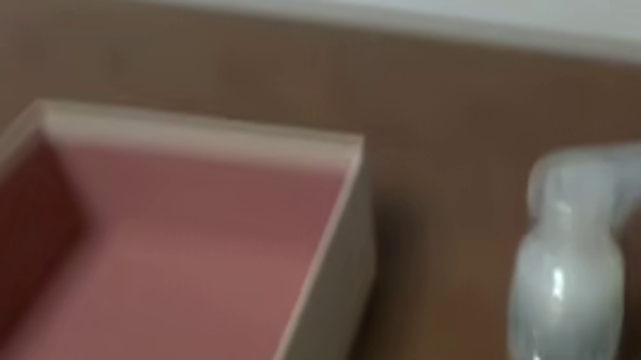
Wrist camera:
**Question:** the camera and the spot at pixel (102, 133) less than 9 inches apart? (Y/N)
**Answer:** N

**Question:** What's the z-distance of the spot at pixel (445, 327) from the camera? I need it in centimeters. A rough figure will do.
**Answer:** 42 centimeters

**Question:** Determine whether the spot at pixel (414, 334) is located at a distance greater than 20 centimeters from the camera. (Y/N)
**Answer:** Y

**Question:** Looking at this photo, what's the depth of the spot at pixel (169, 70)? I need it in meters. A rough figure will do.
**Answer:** 0.63 meters

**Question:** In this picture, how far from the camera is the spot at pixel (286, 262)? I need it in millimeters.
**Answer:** 463 millimeters

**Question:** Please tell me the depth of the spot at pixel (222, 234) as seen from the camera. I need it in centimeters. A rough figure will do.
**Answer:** 47 centimeters

